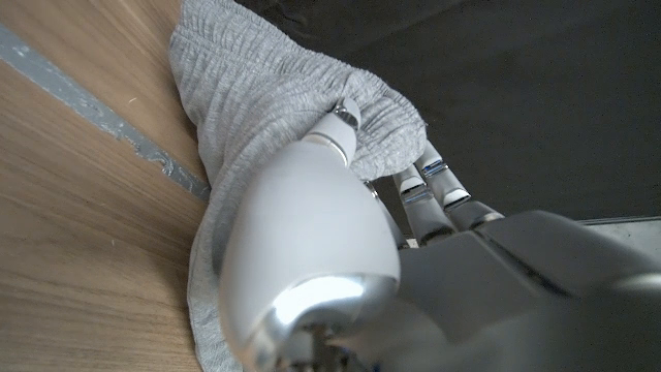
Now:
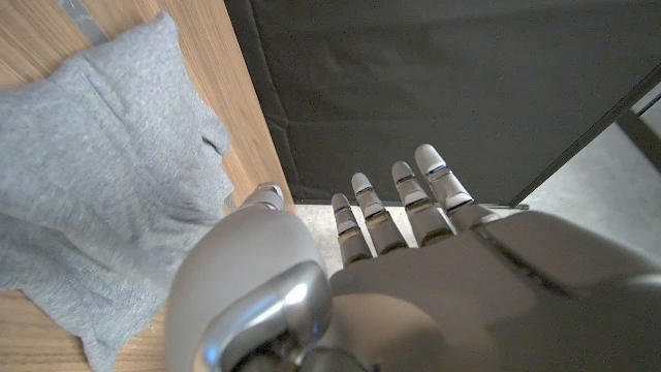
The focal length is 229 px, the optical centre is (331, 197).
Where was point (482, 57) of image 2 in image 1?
[598, 66]
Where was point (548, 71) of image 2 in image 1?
out of view
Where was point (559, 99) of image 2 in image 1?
out of view
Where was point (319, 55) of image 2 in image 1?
hidden
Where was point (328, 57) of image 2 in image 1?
hidden
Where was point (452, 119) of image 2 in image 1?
[561, 139]
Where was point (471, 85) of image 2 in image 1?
[585, 99]
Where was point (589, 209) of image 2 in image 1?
out of view
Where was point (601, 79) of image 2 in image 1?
out of view
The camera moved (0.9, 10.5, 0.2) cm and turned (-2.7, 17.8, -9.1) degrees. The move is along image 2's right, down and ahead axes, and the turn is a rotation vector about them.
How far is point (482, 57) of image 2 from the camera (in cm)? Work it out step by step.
Match in image 1: (598, 66)
Lens distortion: small, but non-square pixels can throw off triangulation
Depth ≈ 43.4 cm
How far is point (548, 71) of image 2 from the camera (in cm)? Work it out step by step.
Match in image 1: out of view, so can't triangulate
Depth ≈ 44.4 cm
